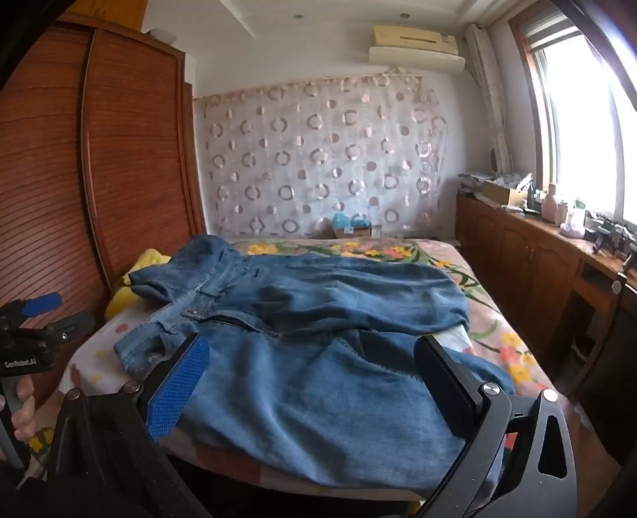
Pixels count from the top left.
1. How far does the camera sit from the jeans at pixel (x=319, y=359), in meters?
0.281 m, roughly.
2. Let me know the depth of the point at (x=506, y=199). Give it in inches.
Somewhere near 48.1 in.
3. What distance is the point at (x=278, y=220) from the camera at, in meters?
2.260 m from the camera.
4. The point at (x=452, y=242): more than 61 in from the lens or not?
yes
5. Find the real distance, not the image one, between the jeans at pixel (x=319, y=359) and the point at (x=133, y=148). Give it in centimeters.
Around 119.5 cm, point to point.
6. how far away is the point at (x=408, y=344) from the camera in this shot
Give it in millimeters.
Roughly 270 mm from the viewpoint.
